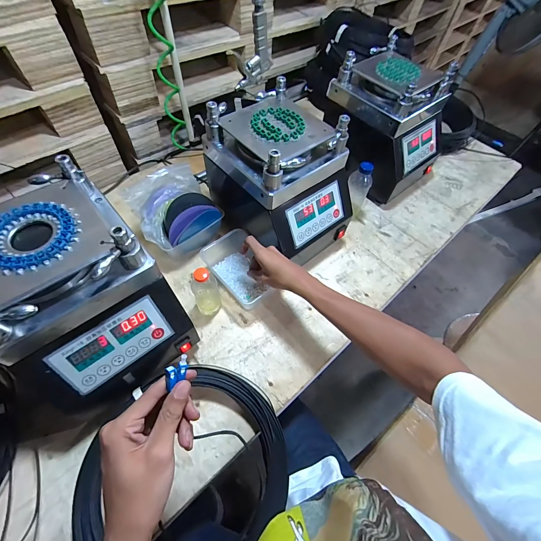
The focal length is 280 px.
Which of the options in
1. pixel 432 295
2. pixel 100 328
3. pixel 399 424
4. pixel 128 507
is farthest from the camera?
pixel 432 295

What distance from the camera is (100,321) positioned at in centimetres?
40.7

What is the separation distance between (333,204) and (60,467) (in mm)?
696

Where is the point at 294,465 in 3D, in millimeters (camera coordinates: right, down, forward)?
(46, 370, 536)

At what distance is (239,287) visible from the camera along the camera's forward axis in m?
0.646

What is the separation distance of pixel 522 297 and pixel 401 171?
61.5cm

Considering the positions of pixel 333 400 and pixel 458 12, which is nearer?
pixel 333 400

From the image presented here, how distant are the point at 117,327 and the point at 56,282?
110mm

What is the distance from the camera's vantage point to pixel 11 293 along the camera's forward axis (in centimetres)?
33.6

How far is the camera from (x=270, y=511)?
1.430 ft

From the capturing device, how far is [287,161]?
488mm

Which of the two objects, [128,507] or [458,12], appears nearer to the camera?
[128,507]

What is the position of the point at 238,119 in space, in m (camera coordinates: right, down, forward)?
(-0.062, -0.295, 0.549)

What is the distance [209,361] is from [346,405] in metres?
0.923

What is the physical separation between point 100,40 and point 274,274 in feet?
2.430

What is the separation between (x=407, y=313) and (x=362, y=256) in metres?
1.012

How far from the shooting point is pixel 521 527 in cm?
19.4

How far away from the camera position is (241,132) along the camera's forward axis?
53.8 cm

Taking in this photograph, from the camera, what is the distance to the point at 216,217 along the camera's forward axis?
672mm

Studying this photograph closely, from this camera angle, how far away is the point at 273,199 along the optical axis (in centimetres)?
51.5

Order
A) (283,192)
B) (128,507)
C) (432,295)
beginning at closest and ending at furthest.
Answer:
(128,507) < (283,192) < (432,295)

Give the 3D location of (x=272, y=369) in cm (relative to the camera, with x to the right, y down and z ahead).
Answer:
(0.5, 20.0, 56.9)

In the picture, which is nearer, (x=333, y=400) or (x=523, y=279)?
(x=523, y=279)
